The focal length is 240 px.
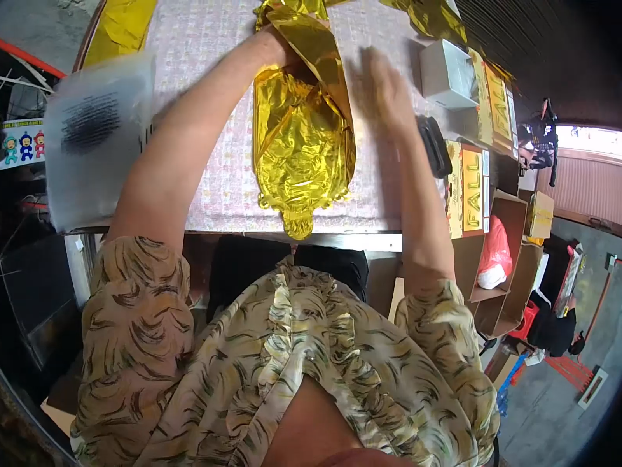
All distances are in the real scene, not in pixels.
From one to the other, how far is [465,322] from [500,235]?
88.8cm

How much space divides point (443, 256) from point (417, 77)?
1.107 ft

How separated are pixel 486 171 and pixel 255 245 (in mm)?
594

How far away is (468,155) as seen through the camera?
412mm

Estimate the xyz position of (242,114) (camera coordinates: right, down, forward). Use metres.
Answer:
(-0.095, -0.172, 0.306)

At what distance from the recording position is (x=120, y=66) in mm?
217

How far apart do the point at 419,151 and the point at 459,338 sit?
256 mm

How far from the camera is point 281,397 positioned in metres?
0.17

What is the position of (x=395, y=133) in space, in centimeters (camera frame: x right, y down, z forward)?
(13.0, -14.9, 32.3)

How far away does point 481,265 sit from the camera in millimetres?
886

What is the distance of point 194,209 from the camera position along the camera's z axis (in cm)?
29.5

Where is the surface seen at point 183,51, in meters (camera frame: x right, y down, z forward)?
(-0.190, -0.291, 0.256)

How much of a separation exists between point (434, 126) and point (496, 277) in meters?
0.89

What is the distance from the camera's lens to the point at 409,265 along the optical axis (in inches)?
13.86

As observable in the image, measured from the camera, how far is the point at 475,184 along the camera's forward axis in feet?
1.41

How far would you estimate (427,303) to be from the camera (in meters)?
0.29

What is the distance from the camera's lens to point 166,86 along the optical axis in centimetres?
26.3

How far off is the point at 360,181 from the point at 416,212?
10.1 centimetres
